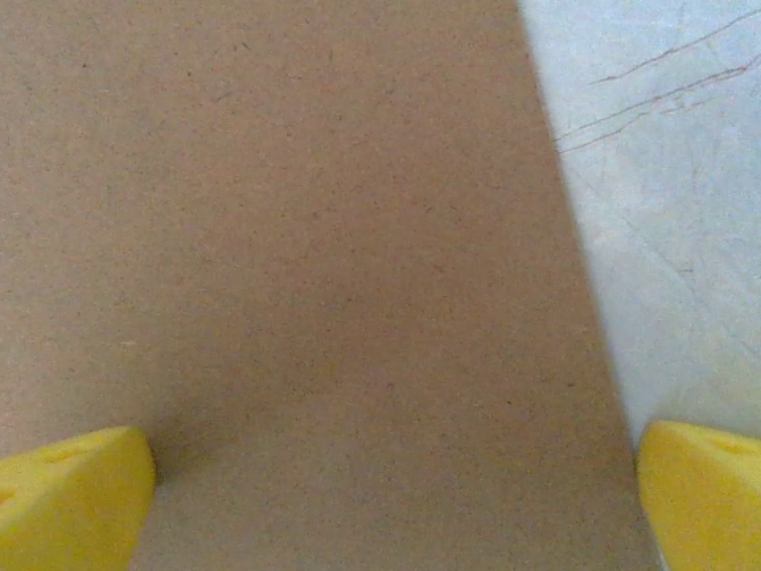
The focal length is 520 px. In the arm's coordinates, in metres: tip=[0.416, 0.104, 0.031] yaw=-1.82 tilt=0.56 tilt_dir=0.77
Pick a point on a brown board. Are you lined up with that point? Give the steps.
Brown board: at (270, 228)
Spot straight below the gripper: (398, 443)
Offset right in the image ≈ -0.022 m
Offset up in the image ≈ 0.040 m
Image right, in the arm's axes = (cos(yaw), sin(yaw)) = (cos(-1.82), sin(-1.82)) = (-0.247, -0.969)
Image up, in the arm's axes = (-sin(yaw), cos(yaw)) = (0.969, -0.247)
Move = offset right * image right + offset up * image up = -0.022 * (-0.247, -0.969) + 0.040 * (0.969, -0.247) = (0.044, 0.011) m
Target = tip + move = (0.416, 0.104) + (0.044, 0.011) = (0.460, 0.115) m
Length of the move = sqrt(0.044^2 + 0.011^2) = 0.045 m
Lined up (within 0.02 m)? 0.045 >= 0.02, so no
